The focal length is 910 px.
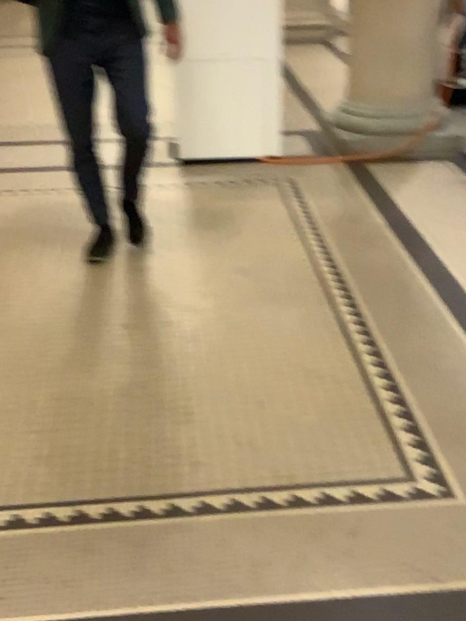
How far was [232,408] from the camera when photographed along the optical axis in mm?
2793

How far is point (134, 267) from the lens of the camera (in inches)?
150

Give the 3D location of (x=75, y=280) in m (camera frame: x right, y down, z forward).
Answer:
(-0.65, -0.12, 3.72)

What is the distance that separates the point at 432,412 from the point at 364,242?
57.6 inches

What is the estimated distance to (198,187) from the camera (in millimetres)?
4838

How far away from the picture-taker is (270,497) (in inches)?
93.9

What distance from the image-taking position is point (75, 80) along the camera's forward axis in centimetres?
373

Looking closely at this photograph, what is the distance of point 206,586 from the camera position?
2078mm

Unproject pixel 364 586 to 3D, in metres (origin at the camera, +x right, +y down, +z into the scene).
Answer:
(0.30, 0.63, 2.07)

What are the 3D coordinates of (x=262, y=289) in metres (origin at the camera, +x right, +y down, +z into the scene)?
(0.11, -0.09, 3.61)

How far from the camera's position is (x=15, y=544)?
223cm

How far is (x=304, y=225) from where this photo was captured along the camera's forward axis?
4282 mm

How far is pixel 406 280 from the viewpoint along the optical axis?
12.0 ft

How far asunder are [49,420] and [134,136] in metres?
1.50
